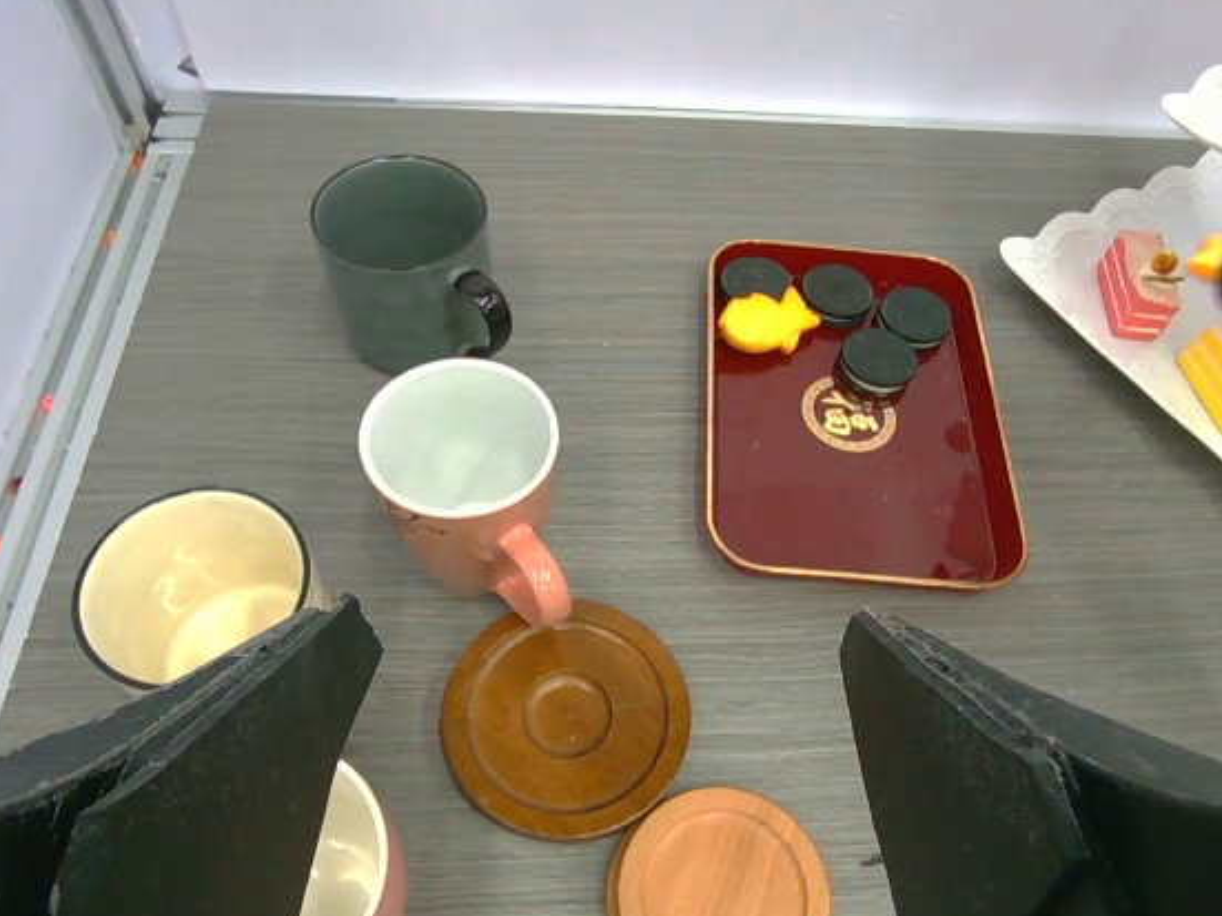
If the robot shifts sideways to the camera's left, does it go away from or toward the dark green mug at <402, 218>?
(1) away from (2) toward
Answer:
(2)
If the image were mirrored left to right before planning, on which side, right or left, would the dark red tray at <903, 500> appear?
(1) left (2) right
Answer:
(1)
